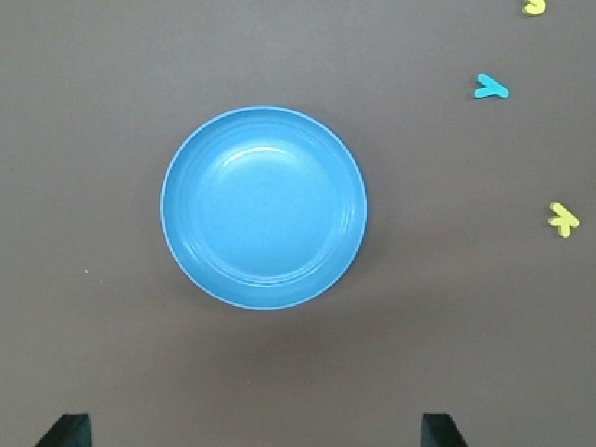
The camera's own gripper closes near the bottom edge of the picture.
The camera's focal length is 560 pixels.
* **fingertip plane to the blue plate seen at (x=264, y=191) (mm):** 392
* **Image up/down needed from the gripper axis for the blue plate seen at (x=264, y=191):** up
